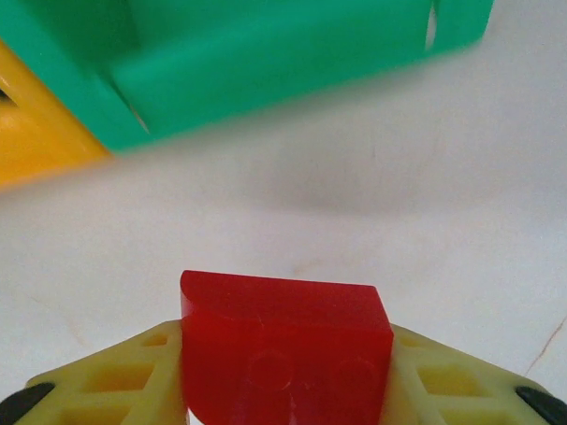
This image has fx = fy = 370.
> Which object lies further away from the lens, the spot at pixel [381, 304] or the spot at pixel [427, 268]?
the spot at pixel [427, 268]
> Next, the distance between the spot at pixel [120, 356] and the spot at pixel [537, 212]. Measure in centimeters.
about 14.9 centimetres
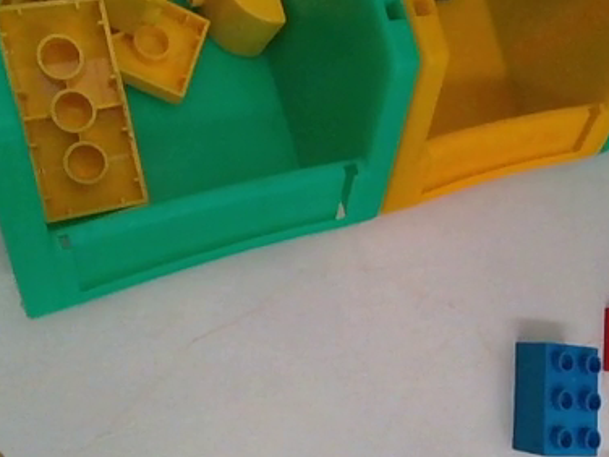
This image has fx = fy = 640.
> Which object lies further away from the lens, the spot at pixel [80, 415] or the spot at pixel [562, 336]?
the spot at pixel [562, 336]
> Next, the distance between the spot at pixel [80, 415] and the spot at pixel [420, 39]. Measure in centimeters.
about 16.0 centimetres
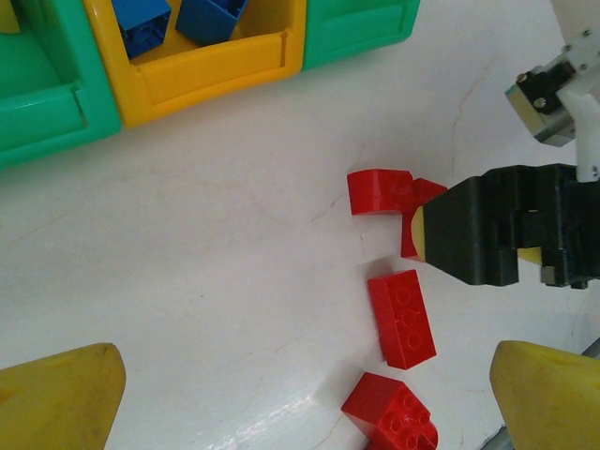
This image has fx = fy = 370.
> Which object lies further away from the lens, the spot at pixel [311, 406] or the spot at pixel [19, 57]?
the spot at pixel [311, 406]
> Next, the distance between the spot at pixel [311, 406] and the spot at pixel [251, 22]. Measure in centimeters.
about 25.5 centimetres
